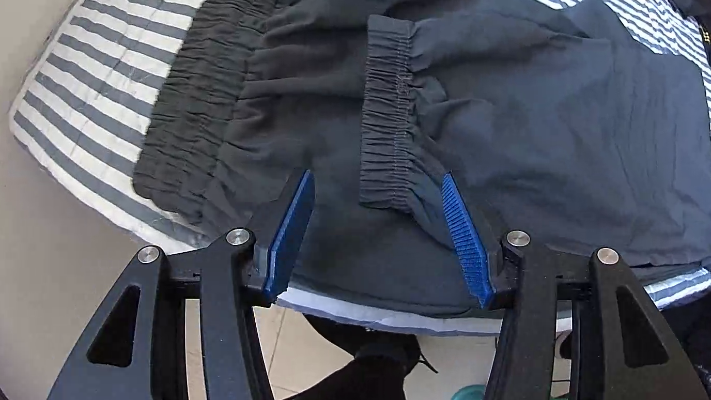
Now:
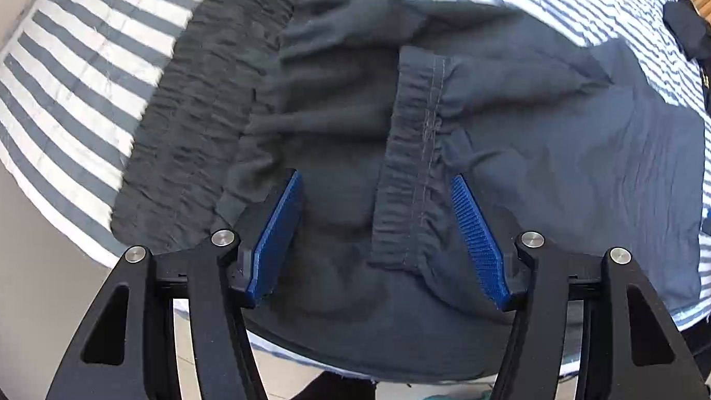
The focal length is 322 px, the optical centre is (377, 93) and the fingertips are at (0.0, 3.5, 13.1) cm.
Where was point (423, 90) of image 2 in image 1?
[391, 49]
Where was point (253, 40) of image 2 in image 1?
[245, 27]
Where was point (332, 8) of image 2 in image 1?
out of view
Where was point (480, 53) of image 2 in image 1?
[444, 17]
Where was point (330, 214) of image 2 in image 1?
[319, 159]
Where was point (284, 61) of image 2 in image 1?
[269, 39]
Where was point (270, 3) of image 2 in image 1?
[258, 0]
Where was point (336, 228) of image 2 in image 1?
[325, 171]
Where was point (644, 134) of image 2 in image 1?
[631, 85]
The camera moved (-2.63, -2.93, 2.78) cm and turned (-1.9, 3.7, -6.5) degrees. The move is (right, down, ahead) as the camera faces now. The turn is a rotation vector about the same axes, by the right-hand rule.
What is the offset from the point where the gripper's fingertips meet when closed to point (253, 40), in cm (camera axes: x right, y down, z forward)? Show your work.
Match in image 1: (245, 27)
Lens distortion: too large to triangulate
Depth ~ 14.3 cm
Right of the camera ~ -5.8 cm
Down from the camera ~ -2.5 cm
From the fingertips = (right, down, depth) - fingertips = (-5.8, -2.5, 14.3) - (0.0, 3.5, 13.1) = (-5.8, -6.0, 1.2) cm
Between the fingers? no
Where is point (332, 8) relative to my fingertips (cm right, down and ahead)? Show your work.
Match in image 1: out of view, so can't triangulate
Depth ~ 16.7 cm
Right of the camera ~ -2.4 cm
Down from the camera ~ -4.6 cm
From the fingertips = (right, down, depth) - fingertips = (-2.4, -4.6, 16.7) - (0.0, 3.5, 13.1) = (-2.4, -8.1, 3.6) cm
Between the fingers? no
